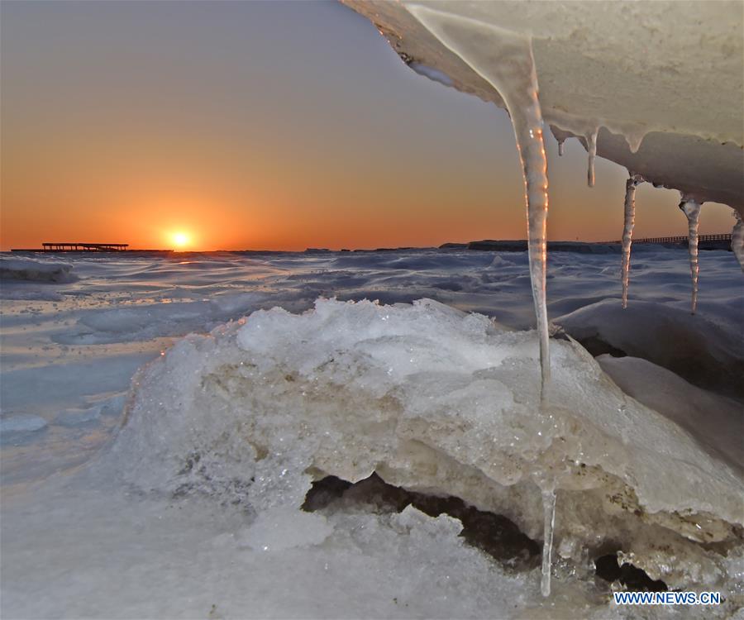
Guess how far the icicle near column 525, row 116 is from the lens. [mm] No need to be exact.
529 mm

